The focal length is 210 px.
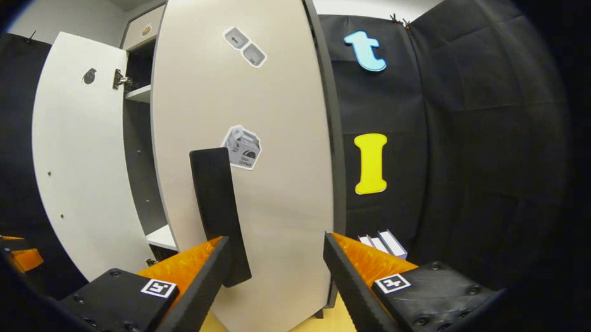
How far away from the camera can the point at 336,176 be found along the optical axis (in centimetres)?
31.9

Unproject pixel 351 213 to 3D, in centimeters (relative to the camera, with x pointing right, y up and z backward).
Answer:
(27.8, -26.7, -95.0)

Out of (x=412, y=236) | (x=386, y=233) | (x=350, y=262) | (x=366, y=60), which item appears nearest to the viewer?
(x=350, y=262)

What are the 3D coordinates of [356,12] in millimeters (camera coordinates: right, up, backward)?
(393, 963, -800)

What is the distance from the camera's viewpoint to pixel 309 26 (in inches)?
10.95

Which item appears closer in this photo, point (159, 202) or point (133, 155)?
point (133, 155)

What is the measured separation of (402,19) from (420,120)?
0.71 m

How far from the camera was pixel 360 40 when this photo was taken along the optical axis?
0.79m

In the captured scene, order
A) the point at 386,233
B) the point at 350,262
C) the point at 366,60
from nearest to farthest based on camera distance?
the point at 350,262
the point at 386,233
the point at 366,60

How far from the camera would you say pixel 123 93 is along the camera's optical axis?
0.33 meters

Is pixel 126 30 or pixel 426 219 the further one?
pixel 426 219

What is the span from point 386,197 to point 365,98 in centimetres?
54.6

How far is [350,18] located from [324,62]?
897mm

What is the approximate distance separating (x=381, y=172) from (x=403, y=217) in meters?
0.34

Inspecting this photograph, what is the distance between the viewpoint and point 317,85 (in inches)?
11.44

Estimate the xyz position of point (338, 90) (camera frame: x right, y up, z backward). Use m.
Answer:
(0.203, 0.376, -0.837)

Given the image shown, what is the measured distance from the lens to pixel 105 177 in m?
0.30

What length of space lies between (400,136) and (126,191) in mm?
1070

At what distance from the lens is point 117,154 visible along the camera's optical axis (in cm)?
33.6

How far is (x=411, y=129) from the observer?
33.98 inches

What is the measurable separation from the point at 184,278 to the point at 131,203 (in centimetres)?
45.7

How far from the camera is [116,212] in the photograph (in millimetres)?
320
